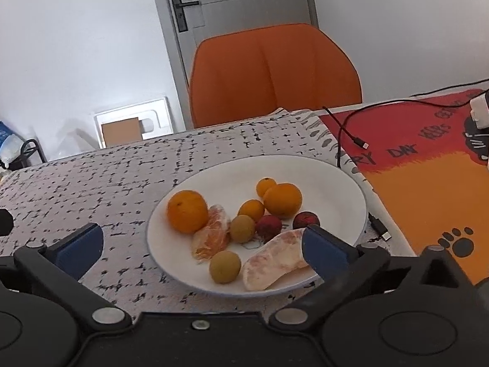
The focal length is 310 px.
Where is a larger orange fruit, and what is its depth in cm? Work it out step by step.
Location: (186, 208)
Endpoints: (187, 190), (187, 233)
Size in the image = 233 - 190 = 43 px
Actual size ≈ 4.2 cm
Distance = focal length × actual size / size in the image = 310 × 4.2 / 43 = 30.3 cm
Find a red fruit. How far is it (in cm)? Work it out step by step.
Location: (269, 225)
Endpoints: (258, 234), (279, 218)
Size in the image = √((279 - 258)² + (234 - 218)²) = 26 px
Actual size ≈ 2.5 cm
Distance = focal length × actual size / size in the image = 310 × 2.5 / 26 = 29.8 cm
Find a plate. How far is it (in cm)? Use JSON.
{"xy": [332, 193], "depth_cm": 29.5}
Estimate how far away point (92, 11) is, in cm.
160.9
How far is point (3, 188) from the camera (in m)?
0.557
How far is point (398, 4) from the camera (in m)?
0.824
